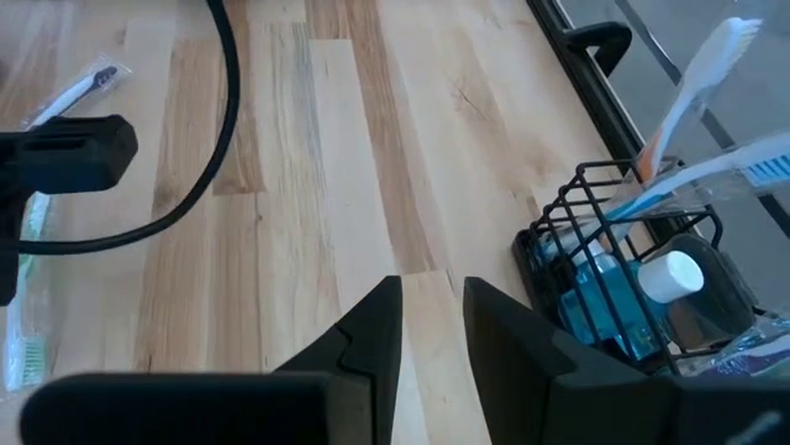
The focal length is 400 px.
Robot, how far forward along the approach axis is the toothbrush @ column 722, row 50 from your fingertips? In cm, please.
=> Still 9.9 centimetres.
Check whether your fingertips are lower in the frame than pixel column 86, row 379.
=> No.
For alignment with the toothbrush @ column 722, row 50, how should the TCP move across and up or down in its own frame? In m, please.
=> You'd move 0.136 metres to the right and 0.066 metres up.
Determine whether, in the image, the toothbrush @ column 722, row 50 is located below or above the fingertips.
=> The toothbrush @ column 722, row 50 appears above the fingertips in the image.
